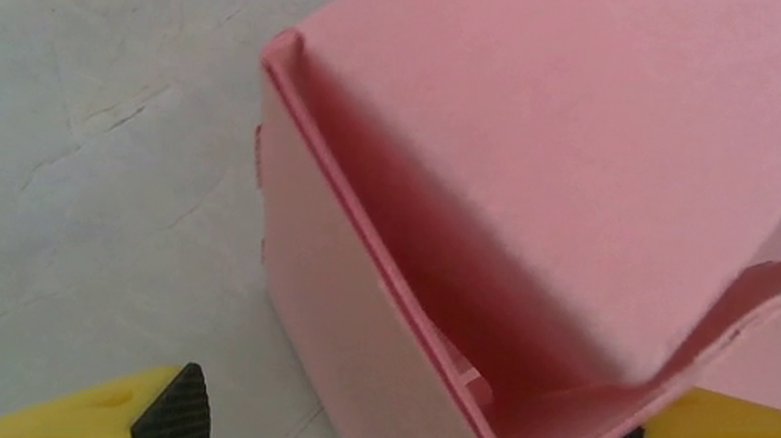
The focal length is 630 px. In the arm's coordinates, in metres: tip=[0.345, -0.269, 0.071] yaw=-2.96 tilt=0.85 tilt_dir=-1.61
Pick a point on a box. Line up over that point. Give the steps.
Box: at (599, 94)
Going straight down, the gripper lands at: (341, 400)
Gap right in the picture ~ 0.009 m
Gap up in the picture ~ 0.028 m
Picture right, in the arm's axes = (cos(yaw), sin(yaw)) = (cos(-2.96), sin(-2.96)) = (-0.984, -0.181)
Picture up, in the arm's axes = (-sin(yaw), cos(yaw)) = (0.181, -0.984)
Move = gap right * picture right + gap up * picture up = 0.009 * (-0.984, -0.181) + 0.028 * (0.181, -0.984) = (-0.004, -0.029) m
New position = tip + move = (0.345, -0.269) + (-0.004, -0.029) = (0.341, -0.298) m
Distance to move = sqrt((-0.004)**2 + (-0.029)**2) = 0.029 m
Lined up already (within 0.02 m)? 0.029 >= 0.02, so no
